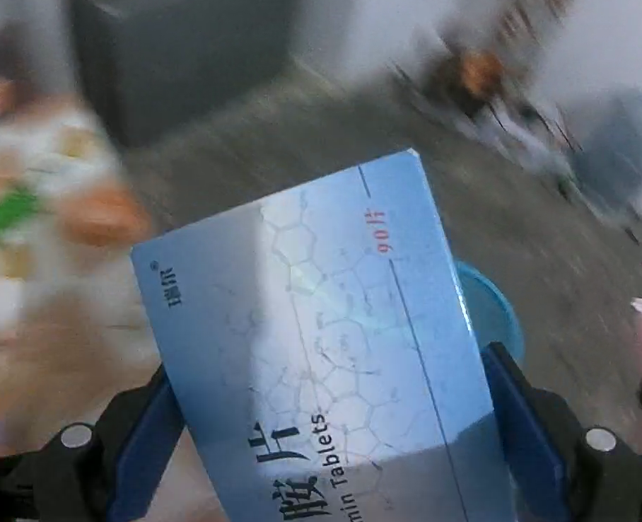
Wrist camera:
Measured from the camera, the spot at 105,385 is 26.7 centimetres away.
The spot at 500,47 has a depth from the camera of 117.3 centimetres.
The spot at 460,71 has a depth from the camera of 111.0 centimetres.
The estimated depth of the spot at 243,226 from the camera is 9.5 centimetres.
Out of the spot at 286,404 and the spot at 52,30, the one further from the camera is the spot at 52,30.
